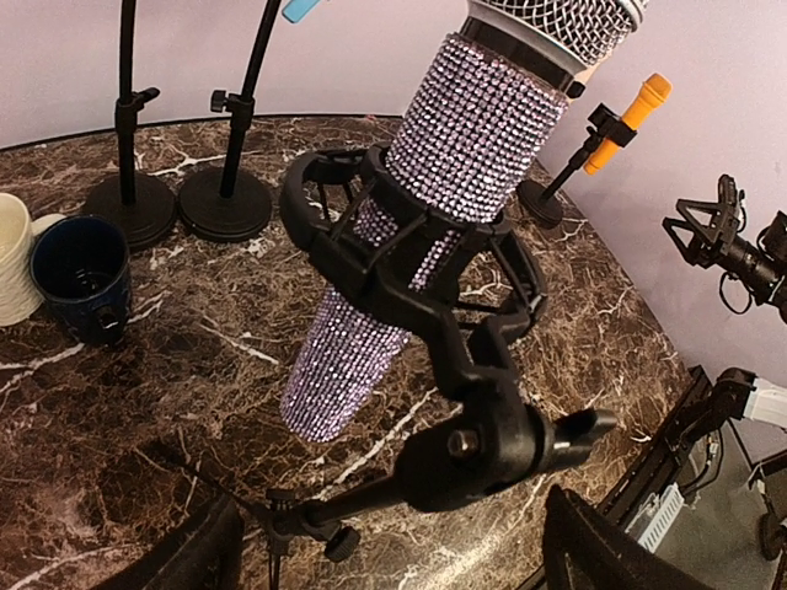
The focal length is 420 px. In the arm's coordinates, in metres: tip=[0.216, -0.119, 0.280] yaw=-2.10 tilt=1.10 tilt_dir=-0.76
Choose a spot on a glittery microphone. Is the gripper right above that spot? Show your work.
Glittery microphone: at (498, 86)
Where the gripper would land: (255, 545)
Error right in the image ≈ 0.001 m
Error up in the image ≈ 0.089 m
Image right, in the arm's axes = (cos(yaw), sin(yaw)) = (cos(-2.10), sin(-2.10)) = (-0.505, -0.863)
Image up, in the arm's axes = (-sin(yaw), cos(yaw)) = (0.863, -0.505)
Move = error right × image right + error up × image up = 0.001 × (-0.505, -0.863) + 0.089 × (0.863, -0.505) = (0.076, -0.046) m
Target = tip + move = (0.216, -0.119) + (0.076, -0.046) = (0.292, -0.165) m
Length of the move = √(0.076² + (-0.046)²) = 0.089 m
Lined up (within 0.02 m)? 0.089 ≥ 0.02, so no
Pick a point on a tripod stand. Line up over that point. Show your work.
Tripod stand: at (132, 199)
Where the gripper would land: (255, 545)
Error right in the image ≈ -0.191 m
Error up in the image ≈ 0.307 m
Image right, in the arm's axes = (cos(yaw), sin(yaw)) = (cos(-2.10), sin(-2.10)) = (-0.505, -0.863)
Image up, in the arm's axes = (-sin(yaw), cos(yaw)) = (0.863, -0.505)
Move = error right × image right + error up × image up = -0.191 × (-0.505, -0.863) + 0.307 × (0.863, -0.505) = (0.361, 0.010) m
Target = tip + move = (0.216, -0.119) + (0.361, 0.010) = (0.577, -0.109) m
Length of the move = √(0.361² + 0.010²) = 0.361 m
Already lined up (within 0.02 m)? 0.361 ≥ 0.02, so no
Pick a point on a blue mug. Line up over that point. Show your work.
Blue mug: at (80, 273)
Where the gripper would land: (255, 545)
Error right in the image ≈ -0.205 m
Error up in the image ≈ 0.201 m
Image right, in the arm's axes = (cos(yaw), sin(yaw)) = (cos(-2.10), sin(-2.10)) = (-0.505, -0.863)
Image up, in the arm's axes = (-sin(yaw), cos(yaw)) = (0.863, -0.505)
Move = error right × image right + error up × image up = -0.205 × (-0.505, -0.863) + 0.201 × (0.863, -0.505) = (0.277, 0.075) m
Target = tip + move = (0.216, -0.119) + (0.277, 0.075) = (0.493, -0.044) m
Length of the move = √(0.277² + 0.075²) = 0.287 m
Already lined up (within 0.02 m)? 0.287 ≥ 0.02, so no
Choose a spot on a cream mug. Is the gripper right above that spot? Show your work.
Cream mug: at (20, 300)
Where the gripper would land: (255, 545)
Error right in the image ≈ -0.253 m
Error up in the image ≈ 0.155 m
Image right, in the arm's axes = (cos(yaw), sin(yaw)) = (cos(-2.10), sin(-2.10)) = (-0.505, -0.863)
Image up, in the arm's axes = (-sin(yaw), cos(yaw)) = (0.863, -0.505)
Move = error right × image right + error up × image up = -0.253 × (-0.505, -0.863) + 0.155 × (0.863, -0.505) = (0.262, 0.140) m
Target = tip + move = (0.216, -0.119) + (0.262, 0.140) = (0.478, 0.021) m
Length of the move = √(0.262² + 0.140²) = 0.297 m
Lined up (within 0.02 m)? 0.297 ≥ 0.02, so no
